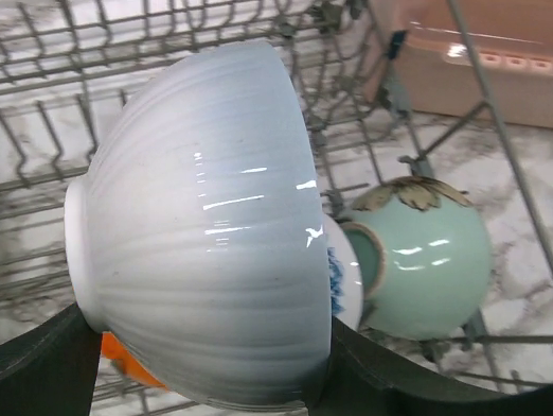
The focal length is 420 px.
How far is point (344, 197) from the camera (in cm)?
40.4
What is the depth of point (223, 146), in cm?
10.2
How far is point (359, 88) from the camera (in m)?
0.41
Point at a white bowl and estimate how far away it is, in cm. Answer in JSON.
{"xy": [204, 227], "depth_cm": 10.0}
